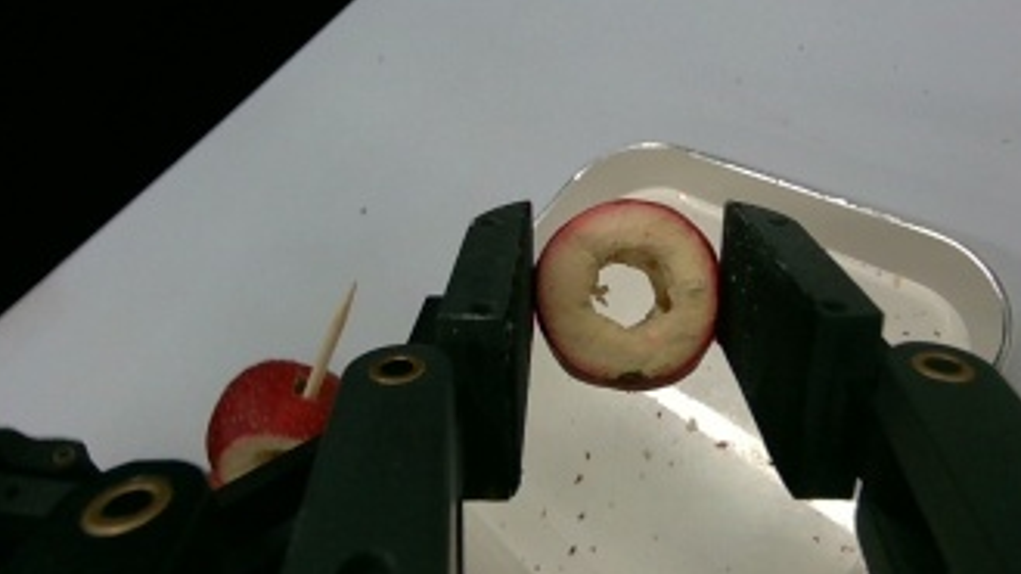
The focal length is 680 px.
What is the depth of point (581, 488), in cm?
19.7
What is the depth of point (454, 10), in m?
0.431
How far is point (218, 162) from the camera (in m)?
0.444
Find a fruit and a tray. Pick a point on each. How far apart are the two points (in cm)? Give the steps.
Fruit: at (631, 234), depth: about 8.4 cm
Tray: at (650, 504), depth: about 18.6 cm
Gap in the image plane: about 7.9 cm
Depth gap = 18.6 - 8.4 = 10.2 cm
Distance = sqrt(gap in the image plane^2 + depth gap^2) = sqrt(7.9^2 + 10.2^2) = 12.9 cm
